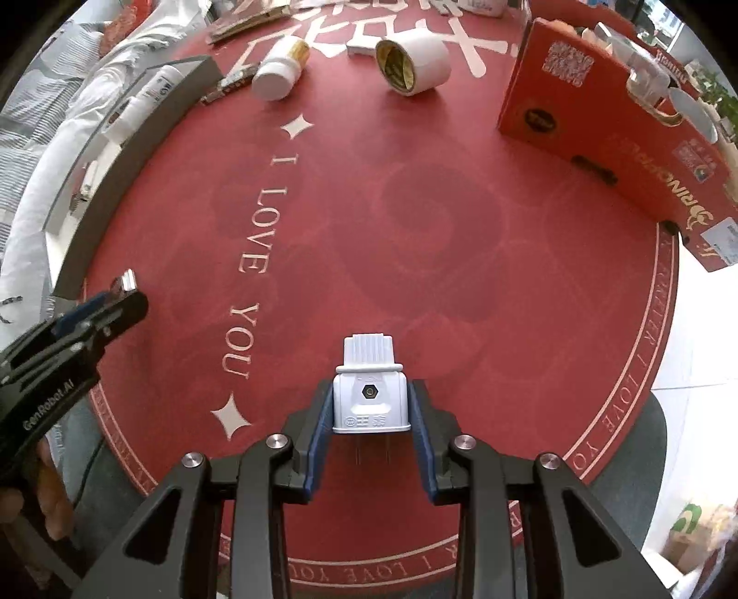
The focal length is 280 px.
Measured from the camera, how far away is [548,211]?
0.124 meters

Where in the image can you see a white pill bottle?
[276,72]

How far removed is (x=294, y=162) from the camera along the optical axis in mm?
143

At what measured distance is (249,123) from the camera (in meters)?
0.154

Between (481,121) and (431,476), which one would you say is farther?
(481,121)

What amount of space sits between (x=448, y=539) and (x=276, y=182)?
21.4 cm

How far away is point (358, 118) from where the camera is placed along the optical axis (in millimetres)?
143

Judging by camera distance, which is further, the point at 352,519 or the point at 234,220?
the point at 234,220

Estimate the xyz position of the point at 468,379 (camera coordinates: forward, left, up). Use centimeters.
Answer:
(11.9, -4.3, -2.9)

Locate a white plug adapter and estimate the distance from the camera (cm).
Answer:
(370, 392), 10.6 cm

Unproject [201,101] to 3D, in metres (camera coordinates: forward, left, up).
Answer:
(0.162, 0.150, 0.188)

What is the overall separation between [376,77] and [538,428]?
0.782ft

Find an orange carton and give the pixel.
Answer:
[613,134]

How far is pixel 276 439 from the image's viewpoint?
0.075m

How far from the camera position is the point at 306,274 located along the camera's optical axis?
0.434ft

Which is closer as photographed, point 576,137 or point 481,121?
point 576,137

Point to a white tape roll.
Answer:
(413, 60)

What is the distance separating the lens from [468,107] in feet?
0.452

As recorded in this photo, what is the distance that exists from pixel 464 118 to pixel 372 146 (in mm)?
62

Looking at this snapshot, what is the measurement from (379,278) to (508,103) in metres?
0.123

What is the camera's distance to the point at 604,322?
11.3cm
